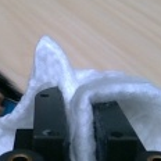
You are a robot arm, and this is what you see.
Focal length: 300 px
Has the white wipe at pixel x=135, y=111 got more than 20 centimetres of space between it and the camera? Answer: No
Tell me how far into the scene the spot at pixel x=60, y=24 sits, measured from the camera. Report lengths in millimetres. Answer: It's 275 millimetres away.
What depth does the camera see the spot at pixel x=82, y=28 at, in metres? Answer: I'd say 0.273 metres.
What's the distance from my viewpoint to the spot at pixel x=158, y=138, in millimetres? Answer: Roughly 102 millimetres.
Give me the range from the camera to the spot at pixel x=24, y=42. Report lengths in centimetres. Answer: 25.3 centimetres or so.
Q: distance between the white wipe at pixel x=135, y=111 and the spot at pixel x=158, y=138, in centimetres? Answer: Estimated: 1.3 centimetres.
